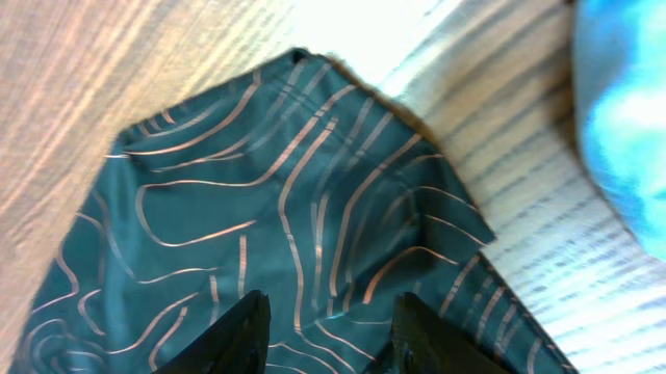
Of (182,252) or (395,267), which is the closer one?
(395,267)

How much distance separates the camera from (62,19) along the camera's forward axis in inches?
6.22

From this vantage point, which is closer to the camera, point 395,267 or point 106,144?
point 395,267

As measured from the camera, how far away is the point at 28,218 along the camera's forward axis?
8.31 inches

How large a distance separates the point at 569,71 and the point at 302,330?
158 millimetres

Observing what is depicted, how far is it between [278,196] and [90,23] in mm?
119

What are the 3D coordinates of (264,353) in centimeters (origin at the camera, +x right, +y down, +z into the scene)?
(-1.9, 4.9, 9.7)

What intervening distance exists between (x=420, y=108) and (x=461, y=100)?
1.4 centimetres

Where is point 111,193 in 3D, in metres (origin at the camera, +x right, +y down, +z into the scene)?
(-0.119, 0.004, 0.182)

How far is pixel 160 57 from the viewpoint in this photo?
0.150m

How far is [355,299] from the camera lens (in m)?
0.154

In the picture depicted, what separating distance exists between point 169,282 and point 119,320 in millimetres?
58

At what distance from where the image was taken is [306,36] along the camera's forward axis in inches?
5.11

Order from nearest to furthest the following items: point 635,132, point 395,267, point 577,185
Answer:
point 635,132
point 577,185
point 395,267

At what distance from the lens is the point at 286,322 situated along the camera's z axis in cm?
17.3

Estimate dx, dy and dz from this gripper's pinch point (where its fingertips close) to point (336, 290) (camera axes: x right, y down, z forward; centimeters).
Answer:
(0.3, 1.4, 6.2)

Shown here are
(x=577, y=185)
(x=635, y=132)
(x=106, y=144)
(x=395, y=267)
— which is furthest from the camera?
(x=106, y=144)

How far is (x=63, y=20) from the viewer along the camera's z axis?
0.158m

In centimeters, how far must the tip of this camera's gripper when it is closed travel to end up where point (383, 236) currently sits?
5.4

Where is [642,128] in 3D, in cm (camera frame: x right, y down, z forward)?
(8.4, -1.5, 9.0)

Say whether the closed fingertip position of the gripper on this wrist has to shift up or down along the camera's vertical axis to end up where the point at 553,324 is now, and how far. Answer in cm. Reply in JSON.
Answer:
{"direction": "down", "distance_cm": 2.2}

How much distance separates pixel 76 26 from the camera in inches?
6.19

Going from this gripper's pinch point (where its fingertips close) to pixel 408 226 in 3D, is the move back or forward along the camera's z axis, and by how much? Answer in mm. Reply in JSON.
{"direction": "forward", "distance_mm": 43}

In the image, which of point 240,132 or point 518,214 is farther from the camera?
point 240,132

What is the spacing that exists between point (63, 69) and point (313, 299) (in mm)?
169

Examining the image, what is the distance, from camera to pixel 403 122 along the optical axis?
5.04 inches

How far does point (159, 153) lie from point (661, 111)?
0.612 ft
